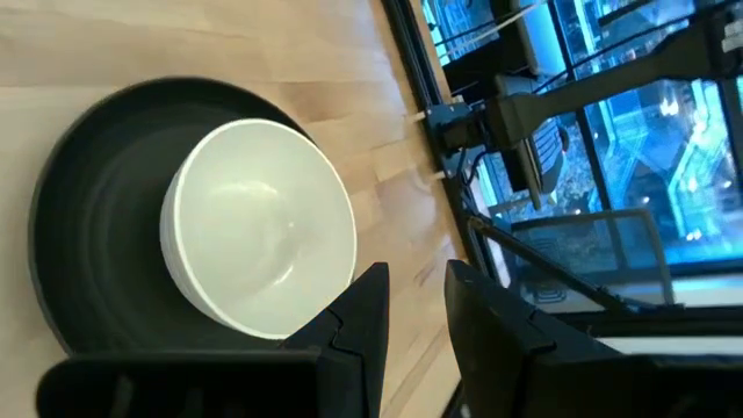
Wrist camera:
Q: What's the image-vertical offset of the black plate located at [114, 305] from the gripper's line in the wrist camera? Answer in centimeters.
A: 7.8 centimeters down
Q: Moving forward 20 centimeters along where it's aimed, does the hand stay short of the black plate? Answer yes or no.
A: no
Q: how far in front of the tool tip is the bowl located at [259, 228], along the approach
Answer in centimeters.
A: 19.0 centimeters
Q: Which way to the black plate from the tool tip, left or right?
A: left
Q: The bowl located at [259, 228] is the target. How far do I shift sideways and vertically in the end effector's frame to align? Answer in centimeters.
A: 10.6 centimeters left, 6.2 centimeters down
